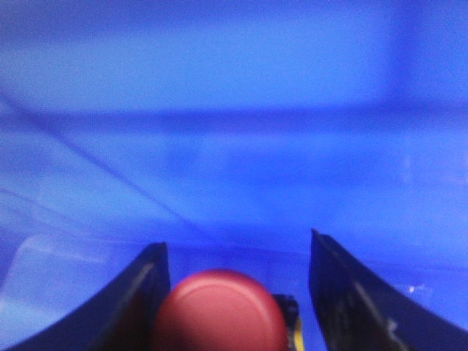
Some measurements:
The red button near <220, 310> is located 0.021 meters from the end effector's fingertips.
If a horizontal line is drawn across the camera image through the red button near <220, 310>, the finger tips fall above it.
